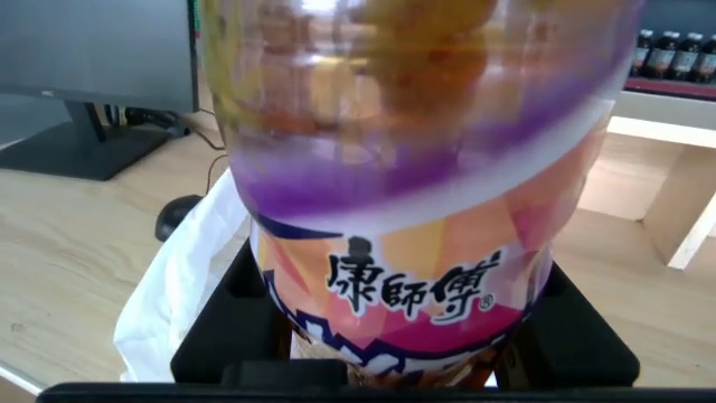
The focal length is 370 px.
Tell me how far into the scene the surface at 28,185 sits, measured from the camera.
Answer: around 57.2 centimeters
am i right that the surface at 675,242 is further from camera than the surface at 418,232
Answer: yes
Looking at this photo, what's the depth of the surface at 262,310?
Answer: around 8.1 centimeters
